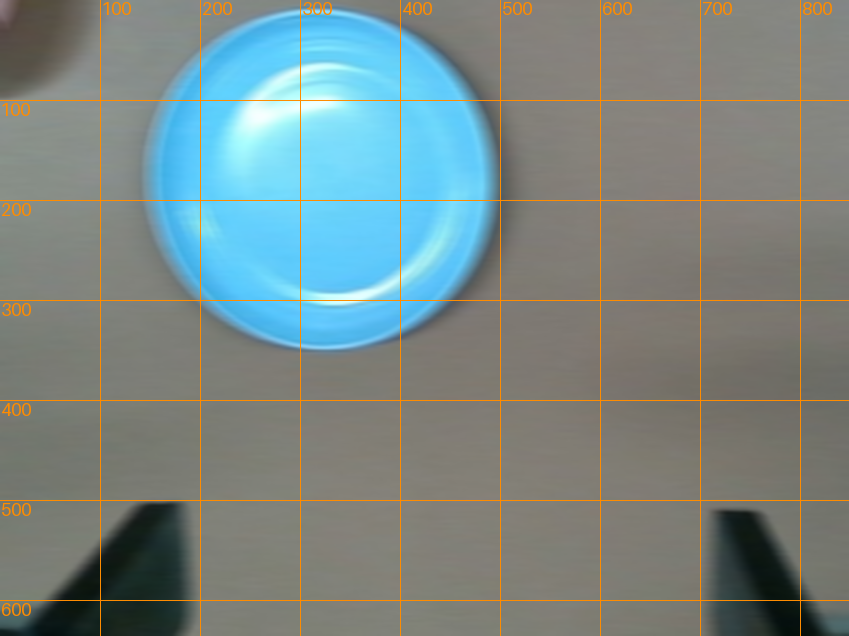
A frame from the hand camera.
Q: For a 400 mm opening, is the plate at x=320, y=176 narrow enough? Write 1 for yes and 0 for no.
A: 1
